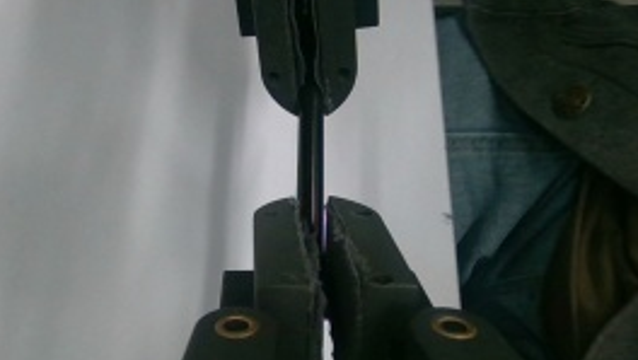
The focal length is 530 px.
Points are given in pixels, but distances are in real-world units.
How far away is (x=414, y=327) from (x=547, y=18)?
0.31m

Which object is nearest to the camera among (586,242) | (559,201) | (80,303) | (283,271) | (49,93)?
(283,271)

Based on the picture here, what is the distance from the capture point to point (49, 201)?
0.560 feet

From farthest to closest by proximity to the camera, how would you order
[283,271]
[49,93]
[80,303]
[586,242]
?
[586,242], [49,93], [80,303], [283,271]

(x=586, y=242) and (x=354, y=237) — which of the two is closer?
(x=354, y=237)

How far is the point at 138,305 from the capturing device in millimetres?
165

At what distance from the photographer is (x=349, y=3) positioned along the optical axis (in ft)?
0.31

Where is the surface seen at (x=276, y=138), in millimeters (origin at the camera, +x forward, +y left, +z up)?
(190, 16, 15)

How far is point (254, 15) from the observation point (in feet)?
0.32

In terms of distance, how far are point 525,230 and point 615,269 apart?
5.6 cm

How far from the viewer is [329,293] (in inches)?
3.63

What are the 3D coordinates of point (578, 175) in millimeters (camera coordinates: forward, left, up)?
(300, -140, 2)

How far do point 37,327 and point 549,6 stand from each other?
1.082ft

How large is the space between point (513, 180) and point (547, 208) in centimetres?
2.4

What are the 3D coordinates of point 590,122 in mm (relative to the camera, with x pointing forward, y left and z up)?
(281, -136, 29)

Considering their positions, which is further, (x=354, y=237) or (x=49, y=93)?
(x=49, y=93)

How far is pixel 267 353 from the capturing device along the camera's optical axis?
0.06m

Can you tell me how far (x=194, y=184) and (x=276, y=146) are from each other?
32mm

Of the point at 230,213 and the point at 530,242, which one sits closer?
the point at 230,213

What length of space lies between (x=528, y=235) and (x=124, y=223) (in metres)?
0.23

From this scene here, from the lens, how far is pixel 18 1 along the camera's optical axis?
7.58 inches

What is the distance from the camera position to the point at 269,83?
10.5cm

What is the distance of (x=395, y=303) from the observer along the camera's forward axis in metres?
0.08
